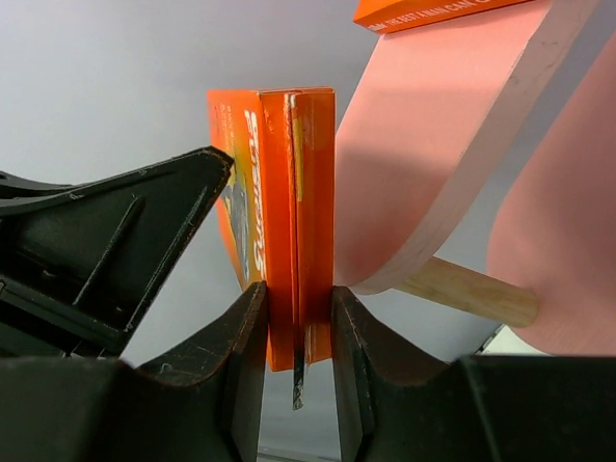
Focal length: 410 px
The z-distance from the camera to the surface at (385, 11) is 9 inches.
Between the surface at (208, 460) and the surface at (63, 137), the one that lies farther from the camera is the surface at (63, 137).
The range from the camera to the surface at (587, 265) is 11 inches.
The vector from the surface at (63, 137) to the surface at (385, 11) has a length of 15 inches.
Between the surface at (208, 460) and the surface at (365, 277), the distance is 5 inches.
